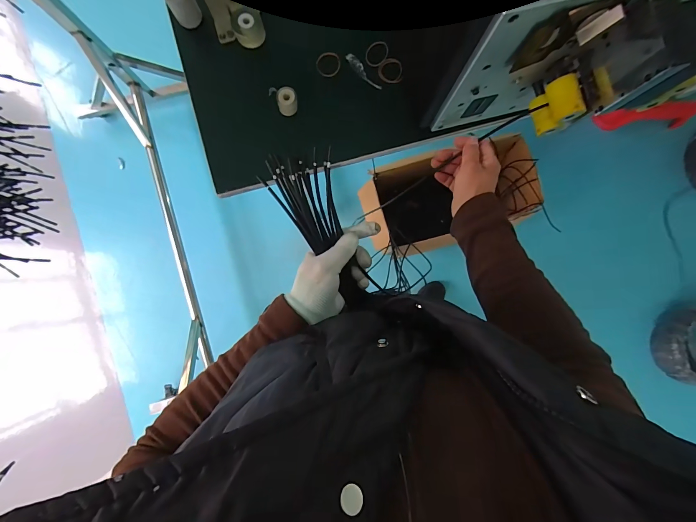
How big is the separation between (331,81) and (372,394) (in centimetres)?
63.2

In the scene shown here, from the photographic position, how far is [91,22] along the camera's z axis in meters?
0.927

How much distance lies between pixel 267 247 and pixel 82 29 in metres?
0.841

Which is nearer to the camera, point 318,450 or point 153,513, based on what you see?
point 153,513

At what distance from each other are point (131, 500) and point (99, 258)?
1.488 meters

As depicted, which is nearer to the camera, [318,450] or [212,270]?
[318,450]

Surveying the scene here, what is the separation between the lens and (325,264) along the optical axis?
1.114ft

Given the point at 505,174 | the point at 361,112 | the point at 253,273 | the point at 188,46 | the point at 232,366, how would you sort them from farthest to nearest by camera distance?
1. the point at 253,273
2. the point at 505,174
3. the point at 361,112
4. the point at 188,46
5. the point at 232,366

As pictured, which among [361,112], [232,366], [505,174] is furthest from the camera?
[505,174]

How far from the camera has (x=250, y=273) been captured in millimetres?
1237

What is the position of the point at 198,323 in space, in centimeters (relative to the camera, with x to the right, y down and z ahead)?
(-51.3, 21.6, 107.6)

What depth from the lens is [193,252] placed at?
1149 mm

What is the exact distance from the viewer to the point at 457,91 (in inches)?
16.17

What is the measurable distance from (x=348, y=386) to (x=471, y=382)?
0.087 m

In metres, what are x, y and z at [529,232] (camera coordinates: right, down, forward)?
(0.991, -0.154, 1.709)

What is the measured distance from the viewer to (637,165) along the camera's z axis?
1.296m

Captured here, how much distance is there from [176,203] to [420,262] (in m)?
0.929

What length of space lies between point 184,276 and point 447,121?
0.985 meters

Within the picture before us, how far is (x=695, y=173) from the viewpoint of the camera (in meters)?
1.208

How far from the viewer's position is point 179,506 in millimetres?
98

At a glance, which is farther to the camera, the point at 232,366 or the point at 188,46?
the point at 188,46

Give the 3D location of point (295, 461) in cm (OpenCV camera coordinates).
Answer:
(-2.0, 7.6, 11.9)

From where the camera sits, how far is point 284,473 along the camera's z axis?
116 mm
